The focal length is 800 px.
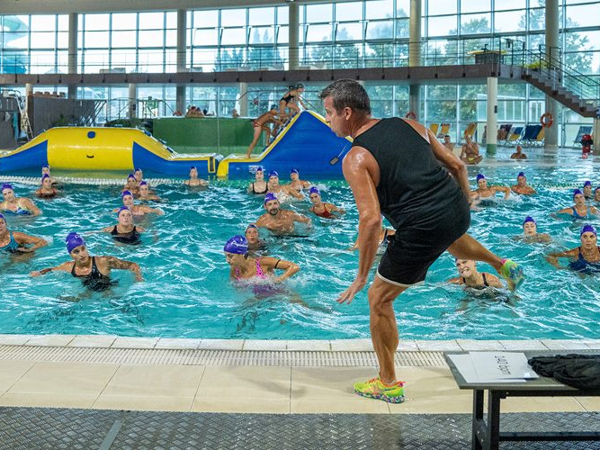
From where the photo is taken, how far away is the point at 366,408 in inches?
134

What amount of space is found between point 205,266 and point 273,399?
16.5 ft

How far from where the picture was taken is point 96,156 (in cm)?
1747

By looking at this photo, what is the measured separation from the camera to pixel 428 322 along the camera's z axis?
6358 millimetres

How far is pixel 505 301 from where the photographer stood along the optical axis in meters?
6.84

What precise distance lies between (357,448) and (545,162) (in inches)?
760

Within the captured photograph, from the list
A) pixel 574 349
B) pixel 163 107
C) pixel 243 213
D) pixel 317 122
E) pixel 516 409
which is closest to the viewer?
pixel 516 409

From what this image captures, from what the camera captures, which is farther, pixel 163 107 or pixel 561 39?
pixel 163 107

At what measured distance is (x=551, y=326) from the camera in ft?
20.6

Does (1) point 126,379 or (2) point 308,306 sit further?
(2) point 308,306

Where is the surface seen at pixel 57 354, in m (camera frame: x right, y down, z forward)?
(-1.28, 0.68, 4.24)

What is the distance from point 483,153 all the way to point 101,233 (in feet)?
64.1

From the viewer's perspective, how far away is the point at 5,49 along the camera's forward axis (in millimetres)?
36395

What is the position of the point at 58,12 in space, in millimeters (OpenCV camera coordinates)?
(-10450, -9224, 34795)

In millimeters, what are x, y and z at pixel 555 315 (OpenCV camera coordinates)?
(2111, 747, 6579)

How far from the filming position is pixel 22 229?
34.2ft

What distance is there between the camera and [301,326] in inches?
246

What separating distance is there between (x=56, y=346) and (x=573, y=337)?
374cm

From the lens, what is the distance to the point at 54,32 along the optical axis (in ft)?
117

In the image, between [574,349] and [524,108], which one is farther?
[524,108]

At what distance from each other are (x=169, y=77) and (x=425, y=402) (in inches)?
1049

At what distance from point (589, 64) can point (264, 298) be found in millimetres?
24931

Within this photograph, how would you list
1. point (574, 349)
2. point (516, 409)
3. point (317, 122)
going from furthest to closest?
1. point (317, 122)
2. point (574, 349)
3. point (516, 409)
